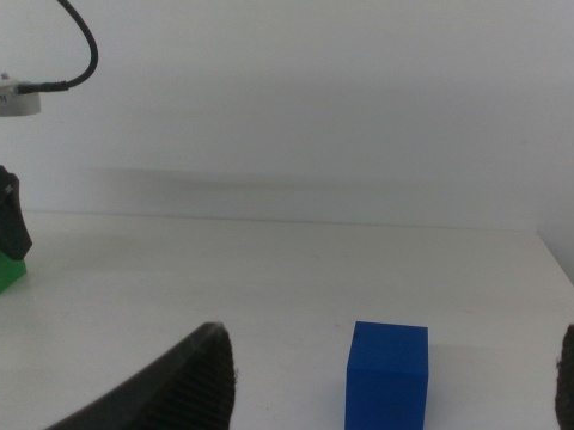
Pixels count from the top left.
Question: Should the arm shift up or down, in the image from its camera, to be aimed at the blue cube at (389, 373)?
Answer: Down

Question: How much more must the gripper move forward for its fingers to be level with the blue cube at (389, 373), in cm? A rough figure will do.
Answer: 17 cm

